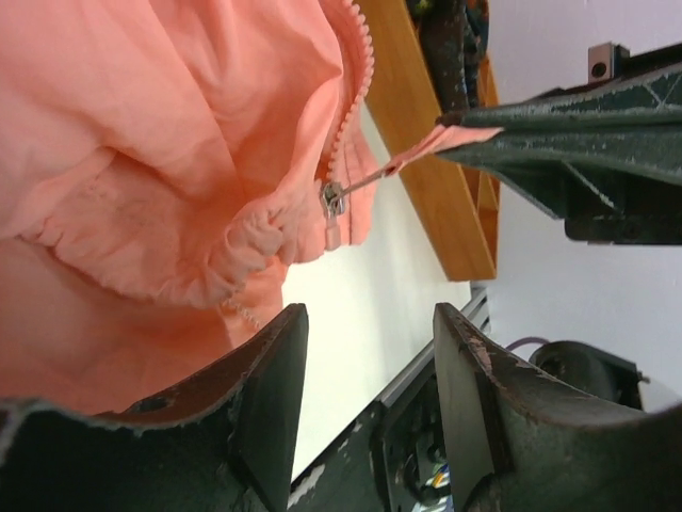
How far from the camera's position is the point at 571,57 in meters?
0.55

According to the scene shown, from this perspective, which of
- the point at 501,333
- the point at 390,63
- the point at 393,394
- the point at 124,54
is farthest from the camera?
the point at 501,333

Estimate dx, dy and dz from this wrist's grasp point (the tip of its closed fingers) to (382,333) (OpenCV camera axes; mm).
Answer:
(19, 34, 167)

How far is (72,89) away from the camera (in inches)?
3.59

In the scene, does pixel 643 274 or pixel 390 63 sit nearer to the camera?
pixel 390 63

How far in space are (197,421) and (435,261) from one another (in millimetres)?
395

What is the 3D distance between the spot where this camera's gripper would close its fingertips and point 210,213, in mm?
59

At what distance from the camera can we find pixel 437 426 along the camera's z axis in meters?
0.34

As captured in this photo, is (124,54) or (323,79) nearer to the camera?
(124,54)

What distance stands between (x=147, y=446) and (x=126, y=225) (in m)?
0.10

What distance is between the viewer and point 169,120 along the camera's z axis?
11.1 centimetres

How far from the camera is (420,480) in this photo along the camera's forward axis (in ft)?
1.07

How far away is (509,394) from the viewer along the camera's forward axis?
0.251ft

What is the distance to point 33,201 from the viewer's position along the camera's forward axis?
3.80 inches

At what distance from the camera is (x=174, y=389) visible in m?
0.09

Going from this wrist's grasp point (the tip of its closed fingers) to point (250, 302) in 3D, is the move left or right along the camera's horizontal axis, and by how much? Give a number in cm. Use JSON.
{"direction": "left", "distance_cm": 4.1}

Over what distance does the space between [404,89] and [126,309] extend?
235 millimetres

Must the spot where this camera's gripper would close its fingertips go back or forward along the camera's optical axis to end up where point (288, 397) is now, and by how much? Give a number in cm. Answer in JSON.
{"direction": "back", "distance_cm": 3.7}

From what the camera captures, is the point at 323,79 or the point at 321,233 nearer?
the point at 323,79

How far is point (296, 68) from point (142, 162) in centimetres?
4.8

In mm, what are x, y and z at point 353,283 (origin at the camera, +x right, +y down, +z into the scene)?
(8, 17, 286)

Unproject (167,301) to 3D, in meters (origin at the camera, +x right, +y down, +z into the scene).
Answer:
(-0.047, 0.012, 0.130)

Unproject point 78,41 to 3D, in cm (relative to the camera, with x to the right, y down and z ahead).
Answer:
(-4.9, -4.0, 9.0)

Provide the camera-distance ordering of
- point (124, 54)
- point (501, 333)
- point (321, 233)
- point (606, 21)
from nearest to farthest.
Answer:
point (124, 54), point (321, 233), point (606, 21), point (501, 333)

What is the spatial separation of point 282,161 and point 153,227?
4.1cm

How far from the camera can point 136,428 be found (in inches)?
1.71

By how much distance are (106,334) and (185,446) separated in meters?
0.09
